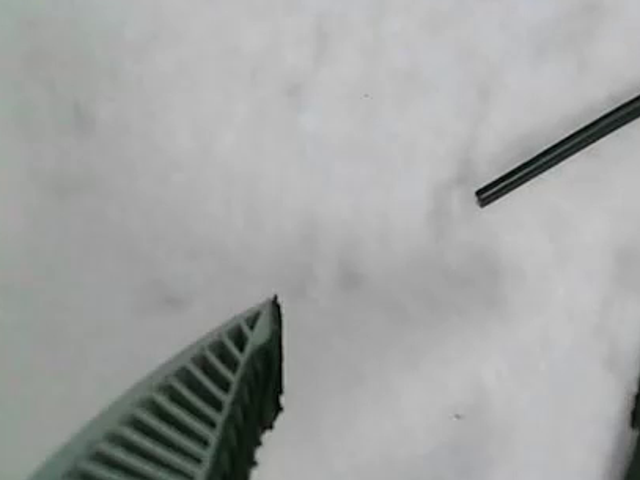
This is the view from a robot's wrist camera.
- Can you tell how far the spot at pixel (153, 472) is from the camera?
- 8.6 centimetres
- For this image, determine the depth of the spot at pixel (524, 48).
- 14.4 centimetres
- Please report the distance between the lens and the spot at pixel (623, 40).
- 14.1 centimetres
